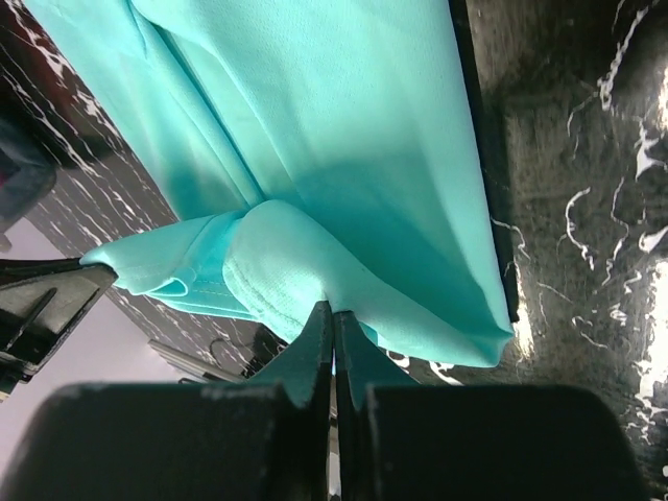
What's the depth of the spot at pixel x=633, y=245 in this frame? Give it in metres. 0.151
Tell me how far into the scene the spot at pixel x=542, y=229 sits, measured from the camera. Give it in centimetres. 16.7
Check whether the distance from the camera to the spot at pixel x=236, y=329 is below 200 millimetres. no
